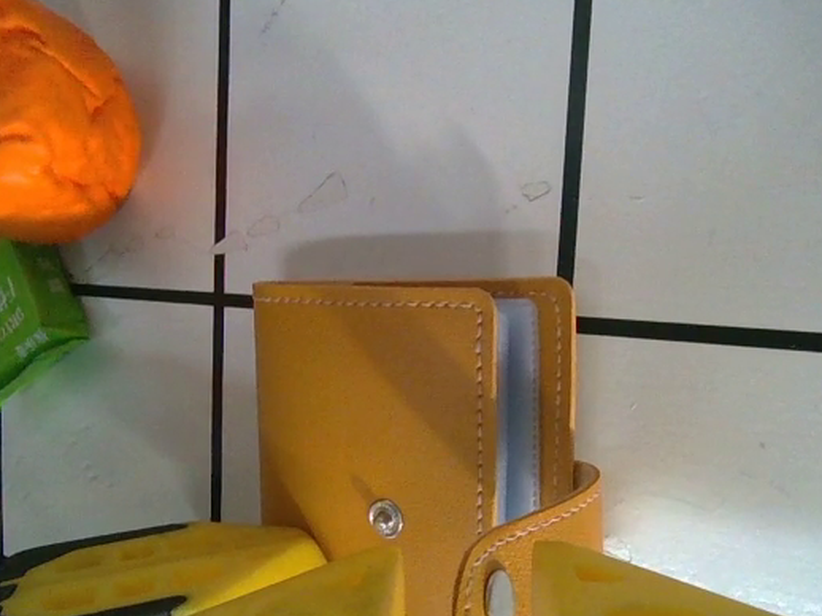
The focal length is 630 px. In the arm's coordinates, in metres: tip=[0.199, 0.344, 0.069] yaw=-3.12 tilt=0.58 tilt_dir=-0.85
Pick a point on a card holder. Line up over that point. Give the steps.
Card holder: at (365, 421)
Spot straight below the gripper: (531, 515)
Gap right in the picture ≈ -0.038 m
Gap up in the picture ≈ 0.017 m
Picture right, in the arm's axes = (cos(yaw), sin(yaw)) = (cos(-3.12), sin(-3.12)) = (-1.000, -0.022)
Picture up, in the arm's axes = (-sin(yaw), cos(yaw)) = (0.022, -1.000)
Move = gap right · picture right + gap up · picture up = -0.038 · (-1.000, -0.022) + 0.017 · (0.022, -1.000) = (0.038, -0.016) m
Target = tip + move = (0.199, 0.344) + (0.038, -0.016) = (0.237, 0.328) m
Distance to move = √(0.038² + (-0.016)²) = 0.041 m
Lined up already (within 0.02 m)? 0.041 ≥ 0.02, so no
